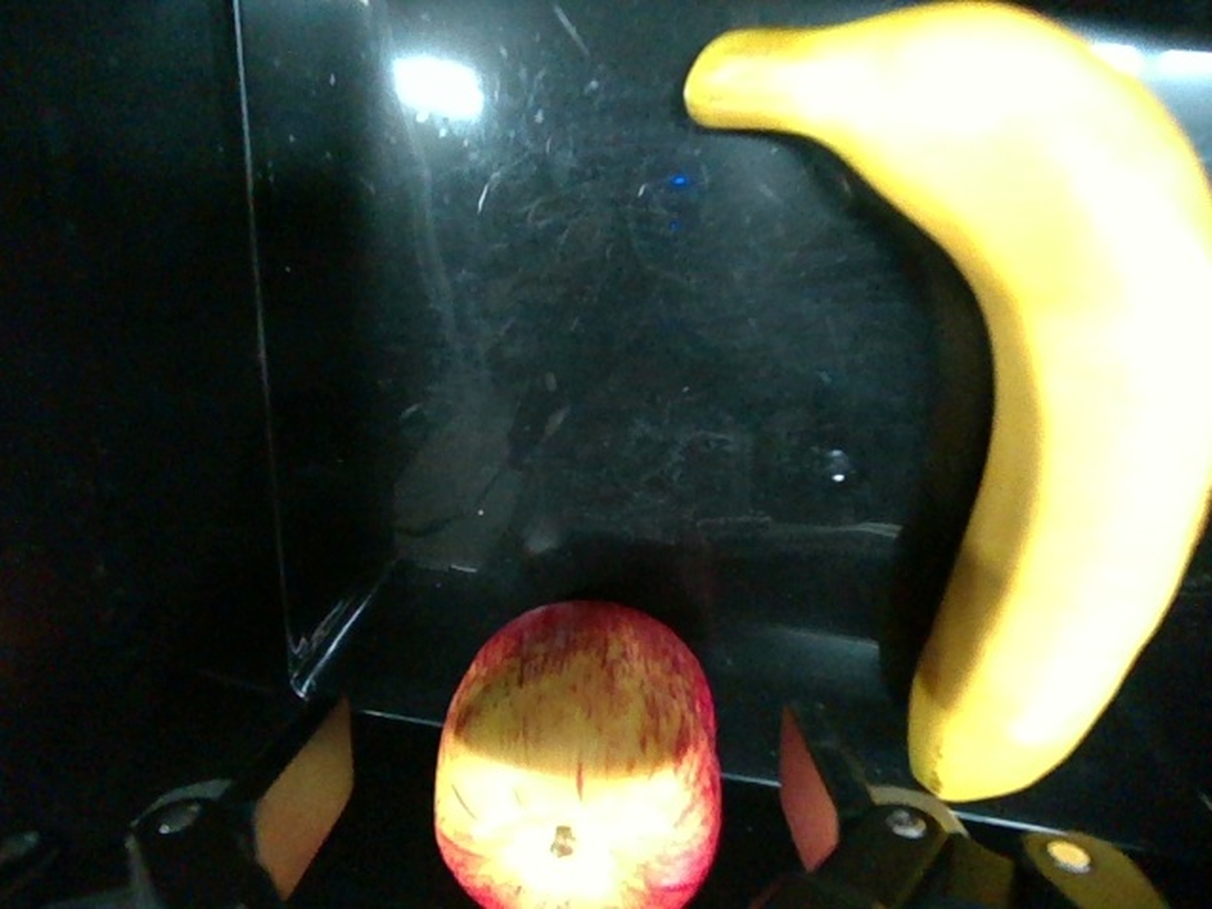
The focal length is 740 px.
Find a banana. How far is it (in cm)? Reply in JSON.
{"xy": [1042, 165], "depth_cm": 12.1}
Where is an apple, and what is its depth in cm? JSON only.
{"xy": [578, 766], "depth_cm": 14.9}
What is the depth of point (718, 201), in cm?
16.1
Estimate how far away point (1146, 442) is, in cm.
13.2
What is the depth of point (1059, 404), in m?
0.136
